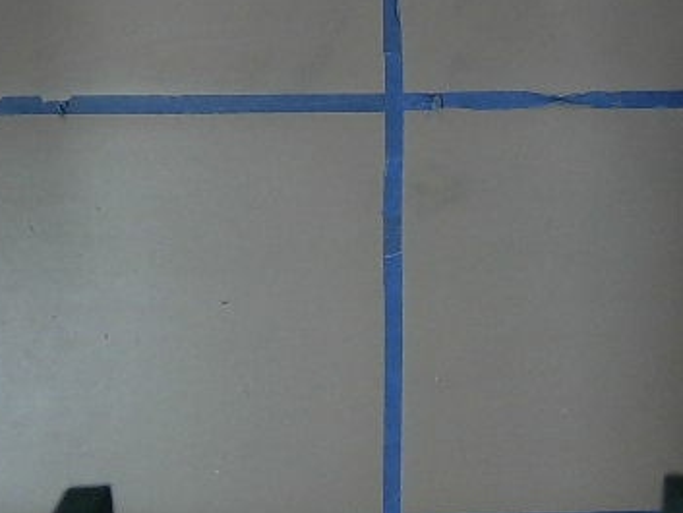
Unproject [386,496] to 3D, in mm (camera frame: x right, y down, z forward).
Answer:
(25, 136, 527)

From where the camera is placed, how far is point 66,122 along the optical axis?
1.578ft

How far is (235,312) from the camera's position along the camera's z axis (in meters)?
0.504

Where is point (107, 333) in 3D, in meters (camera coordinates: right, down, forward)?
(-0.130, 0.043, 0.502)

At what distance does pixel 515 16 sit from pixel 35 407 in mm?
342

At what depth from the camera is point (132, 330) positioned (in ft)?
1.649

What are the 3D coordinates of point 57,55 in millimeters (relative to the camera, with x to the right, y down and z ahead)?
(-153, -108, 474)

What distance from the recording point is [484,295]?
0.511m

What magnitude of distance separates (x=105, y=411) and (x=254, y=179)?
15.5 centimetres

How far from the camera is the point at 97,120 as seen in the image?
48.2 centimetres

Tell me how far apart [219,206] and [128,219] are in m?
0.050

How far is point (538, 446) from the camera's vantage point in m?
0.528

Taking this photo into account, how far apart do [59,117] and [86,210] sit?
0.053 m

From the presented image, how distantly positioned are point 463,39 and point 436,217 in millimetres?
99

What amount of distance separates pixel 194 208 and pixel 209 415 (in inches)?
4.61

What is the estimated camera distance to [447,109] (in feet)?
1.614

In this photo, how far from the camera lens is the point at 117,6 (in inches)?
18.58

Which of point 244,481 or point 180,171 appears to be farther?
point 244,481

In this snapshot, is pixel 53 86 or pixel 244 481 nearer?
pixel 53 86

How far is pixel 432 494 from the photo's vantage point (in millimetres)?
529

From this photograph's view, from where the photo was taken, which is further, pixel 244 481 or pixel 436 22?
pixel 244 481
